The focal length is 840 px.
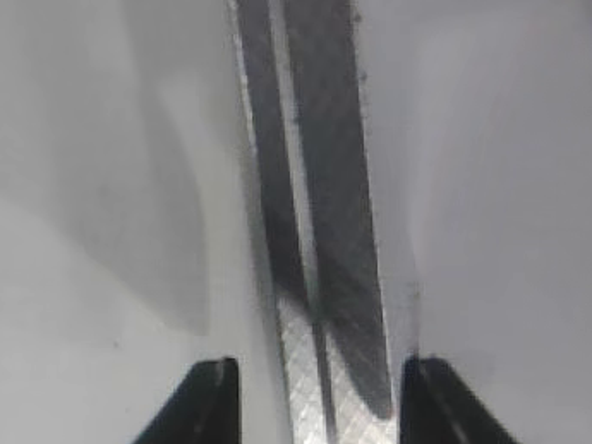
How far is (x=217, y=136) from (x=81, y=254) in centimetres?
3.1

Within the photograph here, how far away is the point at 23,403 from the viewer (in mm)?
154

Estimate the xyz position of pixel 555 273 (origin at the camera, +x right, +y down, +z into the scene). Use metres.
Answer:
(0.044, 0.009, 0.143)

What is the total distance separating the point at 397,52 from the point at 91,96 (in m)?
0.050

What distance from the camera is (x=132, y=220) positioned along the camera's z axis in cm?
14.5

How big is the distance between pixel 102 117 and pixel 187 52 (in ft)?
0.059

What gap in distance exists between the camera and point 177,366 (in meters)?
0.153

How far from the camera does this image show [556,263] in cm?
14.2

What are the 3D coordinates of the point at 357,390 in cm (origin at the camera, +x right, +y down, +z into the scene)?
(1.1, 2.9, 14.8)

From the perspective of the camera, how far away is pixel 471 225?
0.457 ft

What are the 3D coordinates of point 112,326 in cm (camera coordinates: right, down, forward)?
(-3.2, 1.8, 15.0)

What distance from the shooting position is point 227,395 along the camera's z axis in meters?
0.106

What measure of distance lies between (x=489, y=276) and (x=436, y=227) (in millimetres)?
13

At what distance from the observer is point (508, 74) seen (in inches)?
5.22

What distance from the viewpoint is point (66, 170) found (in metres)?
0.142

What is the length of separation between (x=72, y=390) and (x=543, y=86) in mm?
97

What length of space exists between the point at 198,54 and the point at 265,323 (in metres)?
0.048

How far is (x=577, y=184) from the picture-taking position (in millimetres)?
138
